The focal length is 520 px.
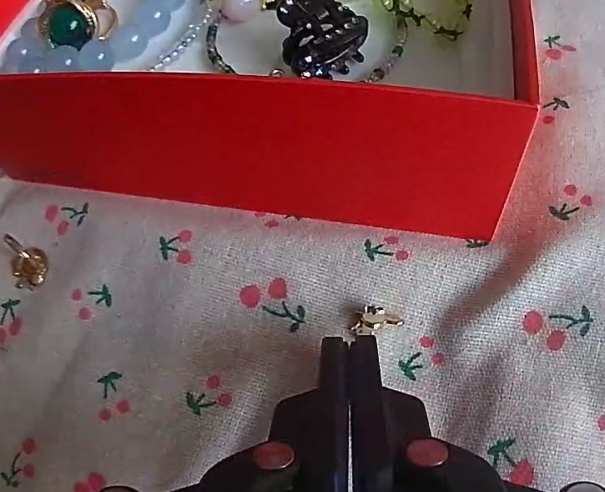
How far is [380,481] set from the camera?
0.075 metres

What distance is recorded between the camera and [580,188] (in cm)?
13.7

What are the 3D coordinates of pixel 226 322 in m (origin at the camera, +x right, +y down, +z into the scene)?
(-0.021, 0.021, 0.140)

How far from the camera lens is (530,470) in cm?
10.8

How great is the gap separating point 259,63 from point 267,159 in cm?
3.1

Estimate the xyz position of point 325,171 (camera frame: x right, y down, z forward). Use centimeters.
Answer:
(0.6, -1.8, 12.7)

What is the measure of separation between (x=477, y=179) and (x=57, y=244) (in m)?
0.132

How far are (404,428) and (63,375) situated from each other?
105 millimetres

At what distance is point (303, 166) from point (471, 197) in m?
0.043

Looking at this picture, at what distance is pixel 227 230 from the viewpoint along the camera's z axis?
0.492ft

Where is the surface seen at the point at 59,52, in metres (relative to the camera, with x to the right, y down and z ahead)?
(-0.080, -0.061, 0.144)

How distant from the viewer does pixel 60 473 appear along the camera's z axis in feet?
0.412

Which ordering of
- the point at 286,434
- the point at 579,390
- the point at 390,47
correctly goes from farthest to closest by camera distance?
the point at 390,47
the point at 579,390
the point at 286,434

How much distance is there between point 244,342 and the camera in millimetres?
137

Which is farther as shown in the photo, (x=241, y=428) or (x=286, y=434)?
(x=241, y=428)

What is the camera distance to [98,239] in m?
0.157

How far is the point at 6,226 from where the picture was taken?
16.5cm

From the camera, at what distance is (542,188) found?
0.461 feet

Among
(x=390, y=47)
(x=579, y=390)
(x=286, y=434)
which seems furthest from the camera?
(x=390, y=47)

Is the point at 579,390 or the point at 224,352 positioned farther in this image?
the point at 224,352

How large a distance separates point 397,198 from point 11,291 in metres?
0.130

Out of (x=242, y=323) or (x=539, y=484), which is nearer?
(x=539, y=484)

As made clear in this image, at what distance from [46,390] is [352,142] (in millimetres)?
115
